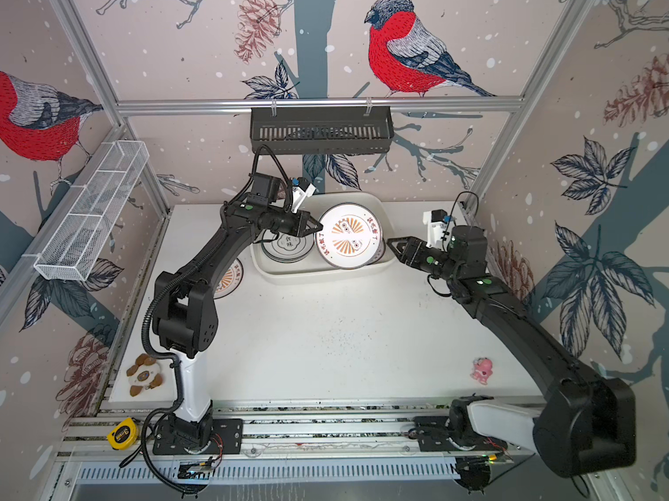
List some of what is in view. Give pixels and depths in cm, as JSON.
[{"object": "white wire mesh basket", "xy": [71, 252], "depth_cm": 71.6}, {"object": "pink small toy figure", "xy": [483, 366], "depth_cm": 83.3}, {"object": "small circuit board", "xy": [196, 471], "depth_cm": 72.8}, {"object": "black hanging wire shelf", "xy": [300, 130], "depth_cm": 108.0}, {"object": "yellow tape measure", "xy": [123, 435], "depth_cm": 73.6}, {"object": "brown small object", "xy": [144, 374], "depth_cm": 81.6}]
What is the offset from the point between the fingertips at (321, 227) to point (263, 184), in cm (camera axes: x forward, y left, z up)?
-14.3, 13.9, 9.3
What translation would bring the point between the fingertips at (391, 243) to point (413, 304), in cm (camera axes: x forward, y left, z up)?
15.0, -10.9, -18.8
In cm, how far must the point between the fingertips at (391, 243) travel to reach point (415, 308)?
27.1
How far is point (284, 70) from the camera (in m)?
0.902
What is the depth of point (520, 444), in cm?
51.5
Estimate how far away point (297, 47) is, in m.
0.860
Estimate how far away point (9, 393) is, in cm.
62.1
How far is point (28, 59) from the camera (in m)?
0.674
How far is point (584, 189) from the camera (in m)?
0.737
